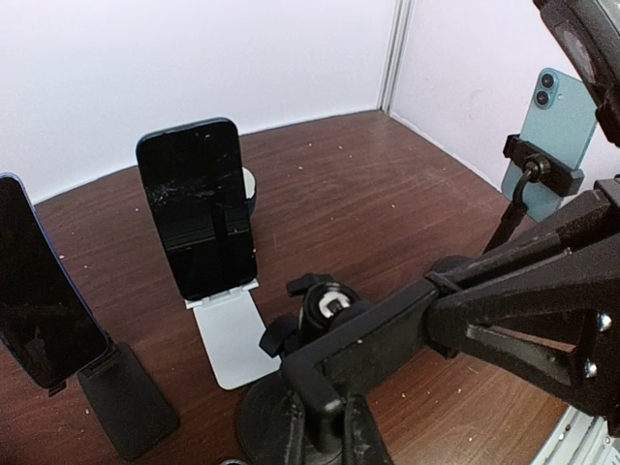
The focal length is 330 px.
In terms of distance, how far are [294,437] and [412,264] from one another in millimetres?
377

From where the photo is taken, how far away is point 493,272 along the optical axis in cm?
11.0

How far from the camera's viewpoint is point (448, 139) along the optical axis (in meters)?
0.72

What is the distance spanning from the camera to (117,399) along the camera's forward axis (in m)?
0.25

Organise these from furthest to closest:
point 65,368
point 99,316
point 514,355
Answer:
point 99,316
point 65,368
point 514,355

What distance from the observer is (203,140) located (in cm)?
20.1

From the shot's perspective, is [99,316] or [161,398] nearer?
[161,398]

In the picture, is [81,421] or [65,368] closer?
[65,368]

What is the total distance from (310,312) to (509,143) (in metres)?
0.28

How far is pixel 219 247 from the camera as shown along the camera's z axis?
0.25 meters

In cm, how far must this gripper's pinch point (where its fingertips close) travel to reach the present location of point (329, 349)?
2.1

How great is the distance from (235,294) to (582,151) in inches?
14.88

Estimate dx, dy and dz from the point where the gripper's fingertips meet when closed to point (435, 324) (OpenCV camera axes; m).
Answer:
(0.044, -0.022, 0.025)

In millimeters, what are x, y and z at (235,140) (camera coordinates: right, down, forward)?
(-57, -69, 211)

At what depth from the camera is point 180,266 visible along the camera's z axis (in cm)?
24.1

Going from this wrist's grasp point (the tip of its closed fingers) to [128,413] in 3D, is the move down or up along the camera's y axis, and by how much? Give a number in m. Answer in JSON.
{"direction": "down", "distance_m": 0.109}

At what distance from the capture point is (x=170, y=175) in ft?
0.66

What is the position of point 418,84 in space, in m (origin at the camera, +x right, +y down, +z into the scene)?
(0.247, -0.393, 0.725)

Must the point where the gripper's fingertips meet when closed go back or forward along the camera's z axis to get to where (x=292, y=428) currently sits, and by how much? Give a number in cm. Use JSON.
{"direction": "back", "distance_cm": 2.1}

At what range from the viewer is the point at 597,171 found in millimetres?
435

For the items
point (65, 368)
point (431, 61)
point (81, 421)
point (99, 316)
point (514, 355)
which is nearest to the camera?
point (514, 355)

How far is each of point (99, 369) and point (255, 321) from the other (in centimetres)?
17.9

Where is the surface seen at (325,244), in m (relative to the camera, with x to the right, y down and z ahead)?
(0.009, 0.003, 0.433)

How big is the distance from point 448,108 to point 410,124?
5.42 inches

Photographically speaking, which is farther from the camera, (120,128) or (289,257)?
(120,128)

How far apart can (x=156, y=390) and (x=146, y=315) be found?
9.6 cm

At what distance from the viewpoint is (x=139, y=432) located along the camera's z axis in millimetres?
235
